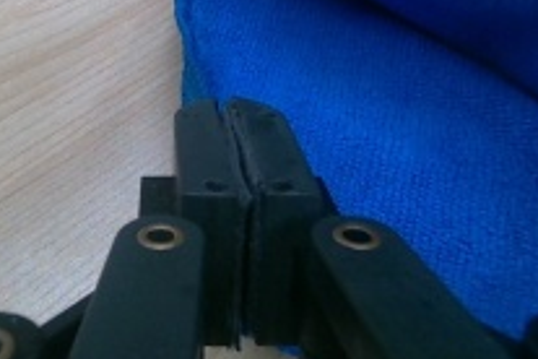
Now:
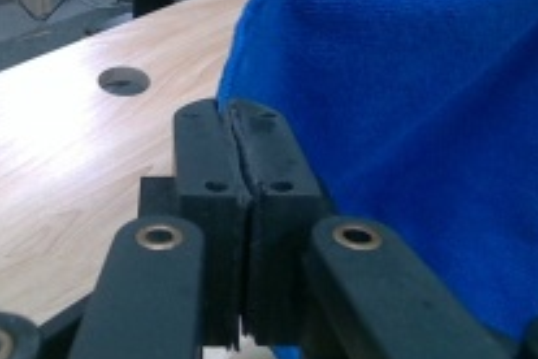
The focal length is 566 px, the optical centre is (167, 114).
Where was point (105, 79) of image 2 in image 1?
out of view
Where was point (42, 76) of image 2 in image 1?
out of view
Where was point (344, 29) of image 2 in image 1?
moved
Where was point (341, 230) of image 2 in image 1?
on the gripper
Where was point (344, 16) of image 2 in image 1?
moved
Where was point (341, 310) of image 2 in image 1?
on the gripper
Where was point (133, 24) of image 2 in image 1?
out of view
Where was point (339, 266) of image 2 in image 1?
on the gripper
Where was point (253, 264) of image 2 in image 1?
on the gripper
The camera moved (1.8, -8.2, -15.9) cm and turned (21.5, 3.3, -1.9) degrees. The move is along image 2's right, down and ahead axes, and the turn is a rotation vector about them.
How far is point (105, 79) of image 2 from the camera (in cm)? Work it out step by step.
Same point in image 1: out of view, so can't triangulate
Depth ≈ 53.8 cm
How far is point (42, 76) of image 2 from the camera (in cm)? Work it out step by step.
Same point in image 1: out of view, so can't triangulate
Depth ≈ 53.4 cm
